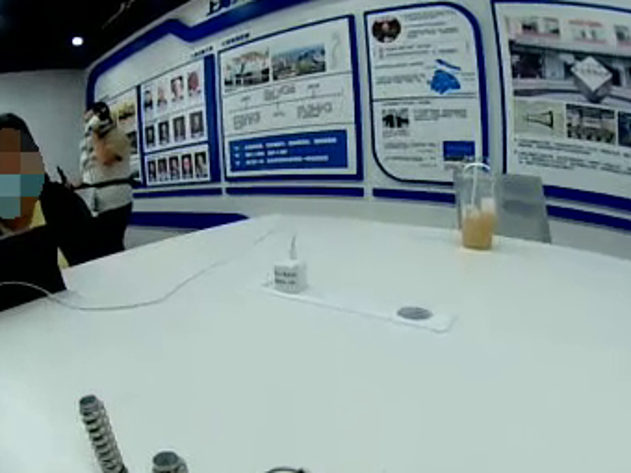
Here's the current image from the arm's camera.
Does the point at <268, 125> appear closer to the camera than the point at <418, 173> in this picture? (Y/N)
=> N
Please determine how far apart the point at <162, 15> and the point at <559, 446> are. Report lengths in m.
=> It comes to 4.02 m.
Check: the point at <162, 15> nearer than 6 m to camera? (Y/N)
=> Y
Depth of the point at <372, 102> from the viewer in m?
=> Approximately 2.22 m.
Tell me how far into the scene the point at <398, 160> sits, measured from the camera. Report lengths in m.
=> It's roughly 2.22 m from the lens.
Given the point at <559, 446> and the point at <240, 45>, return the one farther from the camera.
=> Farther: the point at <240, 45>
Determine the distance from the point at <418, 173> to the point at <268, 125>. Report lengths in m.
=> roughly 1.13 m
